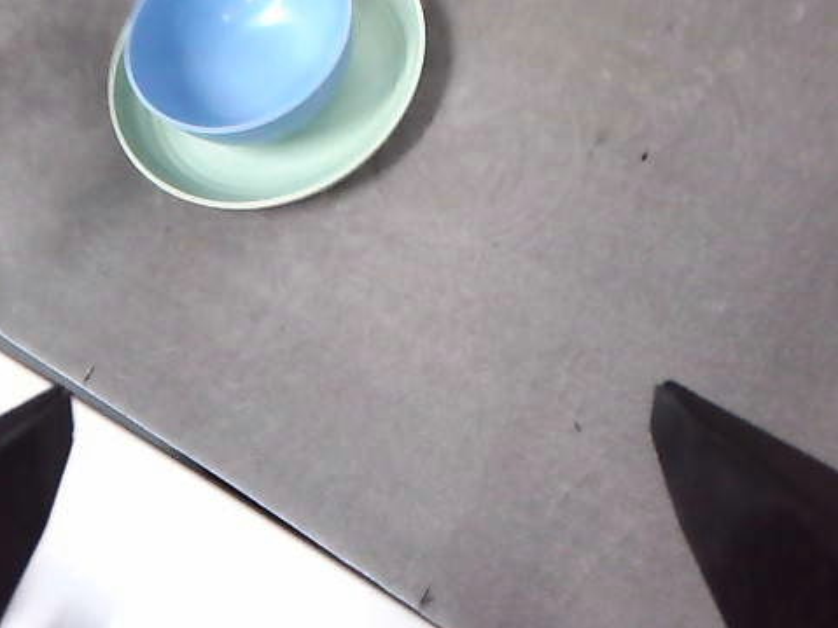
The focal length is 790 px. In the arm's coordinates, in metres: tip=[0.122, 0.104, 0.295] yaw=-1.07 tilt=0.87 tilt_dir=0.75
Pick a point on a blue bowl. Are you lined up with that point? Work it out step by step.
Blue bowl: pixel (240, 25)
Spot straight below the gripper: (526, 547)
Offset right in the picture ≈ -0.148 m
Offset up in the picture ≈ 0.304 m
Picture right, in the arm's axes = (cos(yaw), sin(yaw)) = (cos(-1.07), sin(-1.07)) = (0.480, -0.877)
Picture up, in the arm's axes = (-sin(yaw), cos(yaw)) = (0.877, 0.480)
Move = offset right × picture right + offset up × picture up = -0.148 × (0.480, -0.877) + 0.304 × (0.877, 0.480) = (0.196, 0.276) m
New position = tip + move = (0.122, 0.104) + (0.196, 0.276) = (0.318, 0.380) m
Length of the move = √(0.196² + 0.276²) = 0.339 m
Lined up (within 0.02 m)? 0.339 ≥ 0.02, so no
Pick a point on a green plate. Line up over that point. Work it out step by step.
Green plate: pixel (202, 170)
Spot straight below the gripper: (526, 547)
Offset right in the picture ≈ -0.176 m
Offset up in the picture ≈ 0.216 m
Picture right, in the arm's axes = (cos(yaw), sin(yaw)) = (cos(-1.07), sin(-1.07)) = (0.480, -0.877)
Picture up, in the arm's axes = (-sin(yaw), cos(yaw)) = (0.877, 0.480)
Move = offset right × picture right + offset up × picture up = -0.176 × (0.480, -0.877) + 0.216 × (0.877, 0.480) = (0.105, 0.258) m
New position = tip + move = (0.122, 0.104) + (0.105, 0.258) = (0.227, 0.362) m
Length of the move = √(0.105² + 0.258²) = 0.279 m
Lined up already (within 0.02 m)? 0.279 ≥ 0.02, so no
